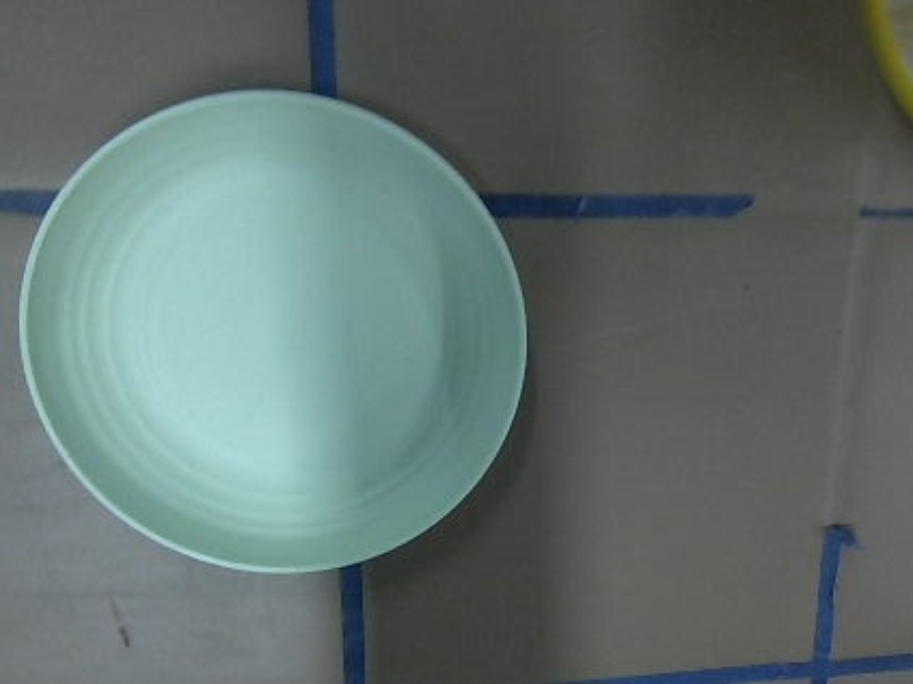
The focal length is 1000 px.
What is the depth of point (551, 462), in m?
0.471
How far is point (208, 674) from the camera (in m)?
0.473
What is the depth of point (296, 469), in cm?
44.6
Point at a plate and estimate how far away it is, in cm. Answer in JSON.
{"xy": [270, 326], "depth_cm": 42.7}
